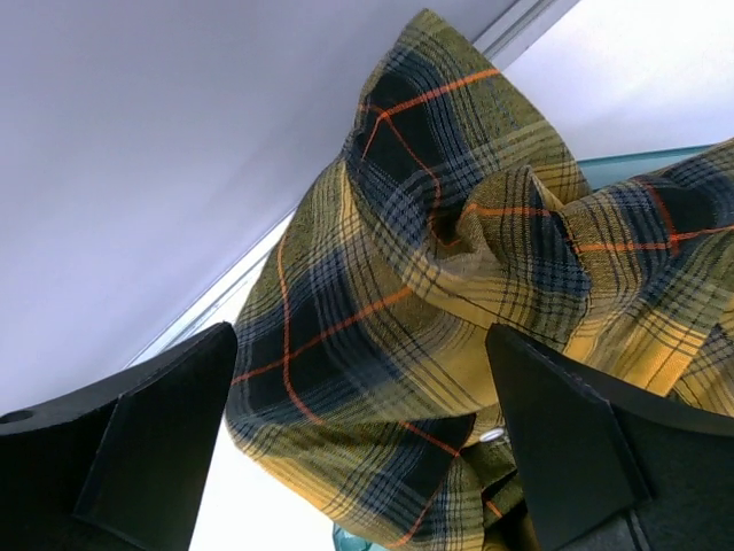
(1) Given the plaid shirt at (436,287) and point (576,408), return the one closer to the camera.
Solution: Point (576,408)
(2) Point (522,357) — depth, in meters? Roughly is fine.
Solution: About 0.12 m
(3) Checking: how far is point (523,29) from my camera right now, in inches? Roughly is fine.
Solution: About 11 in
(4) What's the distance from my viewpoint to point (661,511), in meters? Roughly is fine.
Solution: About 0.06 m
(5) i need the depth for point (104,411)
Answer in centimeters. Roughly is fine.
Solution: About 8 cm
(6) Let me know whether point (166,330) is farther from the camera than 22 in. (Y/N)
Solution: N
